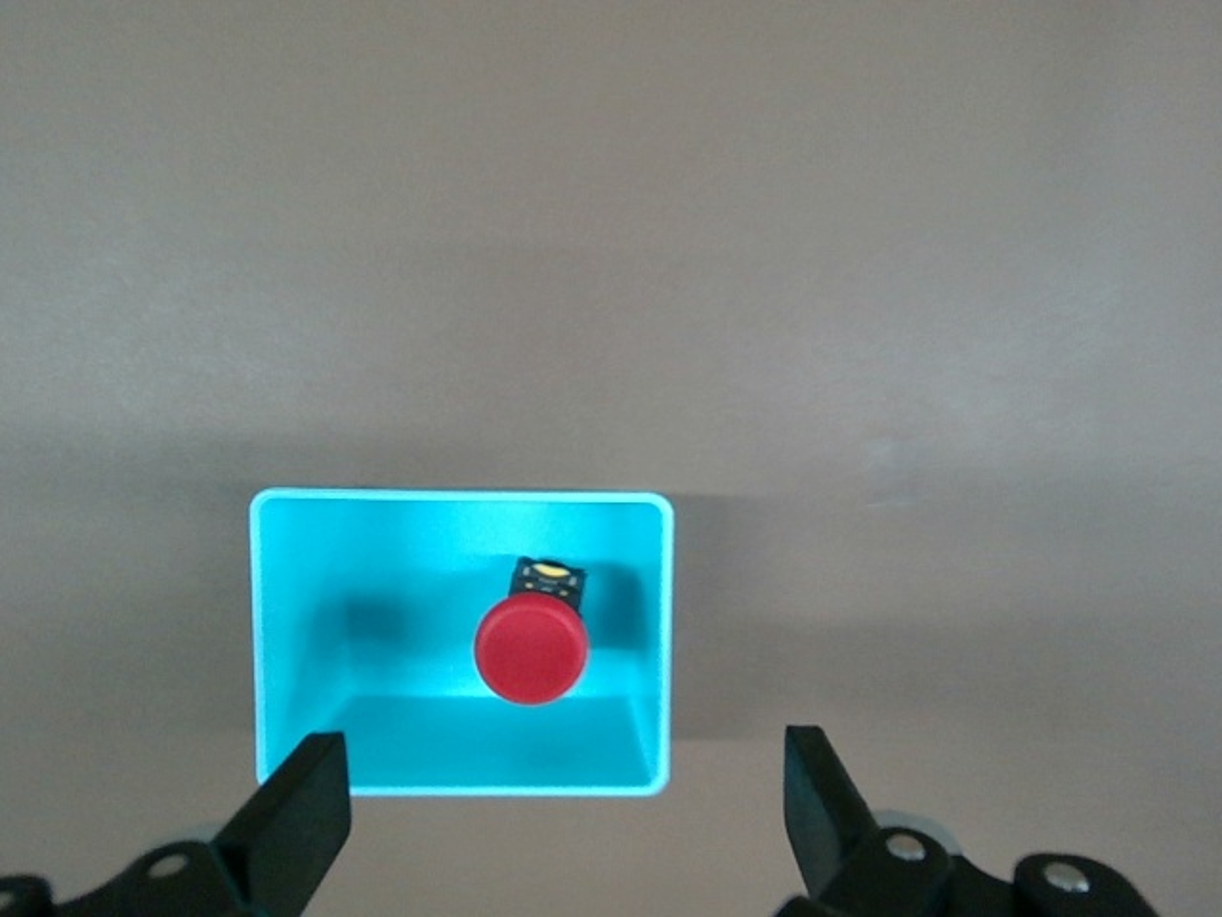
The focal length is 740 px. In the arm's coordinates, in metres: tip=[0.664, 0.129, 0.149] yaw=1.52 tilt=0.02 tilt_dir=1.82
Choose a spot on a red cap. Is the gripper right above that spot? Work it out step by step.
Red cap: pixel (529, 646)
Going straight down, the gripper lands at: (582, 634)
Offset right in the image ≈ -0.017 m
Offset up in the image ≈ -0.003 m
Image right, in the arm's axes = (cos(yaw), sin(yaw)) = (cos(1.52), sin(1.52)) = (0.051, 0.999)
Image up, in the arm's axes = (-sin(yaw), cos(yaw)) = (-0.999, 0.051)
Move = offset right × image right + offset up × image up = -0.017 × (0.051, 0.999) + (-0.003) × (-0.999, 0.051) = (0.002, -0.017) m
Target = tip + move = (0.664, 0.129) + (0.002, -0.017) = (0.666, 0.112) m
Distance to move = √(0.002² + (-0.017)²) = 0.017 m
Lined up (within 0.02 m)? 0.017 < 0.02, so yes
